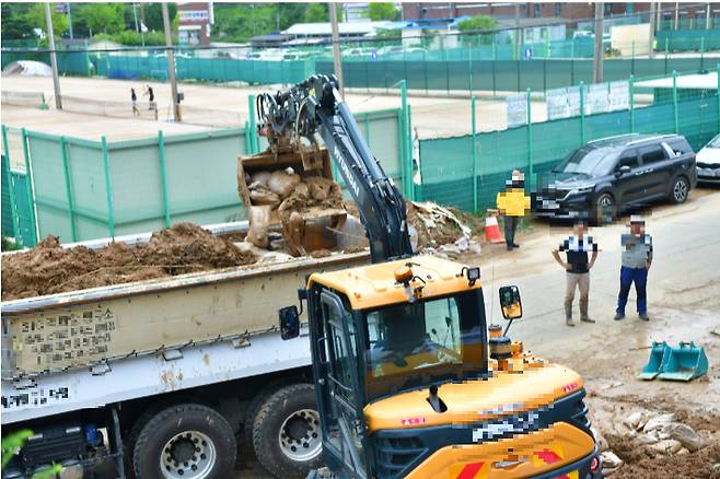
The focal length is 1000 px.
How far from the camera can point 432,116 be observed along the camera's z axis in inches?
1694

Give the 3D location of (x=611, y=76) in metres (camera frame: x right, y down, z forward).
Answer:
(11.39, -7.42, 45.50)

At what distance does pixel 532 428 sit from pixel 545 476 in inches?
13.9

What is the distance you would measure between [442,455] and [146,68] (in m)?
70.9

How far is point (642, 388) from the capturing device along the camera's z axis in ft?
38.9

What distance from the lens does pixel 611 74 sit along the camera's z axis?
45594 mm

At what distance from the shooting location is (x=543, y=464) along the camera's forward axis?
273 inches

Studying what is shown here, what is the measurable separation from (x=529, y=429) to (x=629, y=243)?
8.28 metres

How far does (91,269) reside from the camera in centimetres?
1095

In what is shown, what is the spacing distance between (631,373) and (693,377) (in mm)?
805

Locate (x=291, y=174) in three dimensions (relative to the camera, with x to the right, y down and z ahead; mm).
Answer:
(-862, -821, 12641)

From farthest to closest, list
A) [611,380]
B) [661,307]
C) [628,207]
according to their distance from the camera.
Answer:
[628,207] → [661,307] → [611,380]

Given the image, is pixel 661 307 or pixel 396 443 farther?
pixel 661 307

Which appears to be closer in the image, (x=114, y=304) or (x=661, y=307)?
(x=114, y=304)

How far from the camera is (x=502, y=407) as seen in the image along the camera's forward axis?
6.86 meters

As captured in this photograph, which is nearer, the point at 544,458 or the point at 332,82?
the point at 544,458

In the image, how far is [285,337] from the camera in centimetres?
833

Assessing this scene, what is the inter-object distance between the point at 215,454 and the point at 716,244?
12.5 m

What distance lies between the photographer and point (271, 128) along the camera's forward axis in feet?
39.2

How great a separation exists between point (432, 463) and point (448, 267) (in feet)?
5.11

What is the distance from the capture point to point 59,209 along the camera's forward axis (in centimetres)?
1980

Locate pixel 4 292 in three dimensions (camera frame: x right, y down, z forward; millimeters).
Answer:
(-3651, 546, 10312)

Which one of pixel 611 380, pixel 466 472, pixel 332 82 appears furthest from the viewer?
pixel 611 380
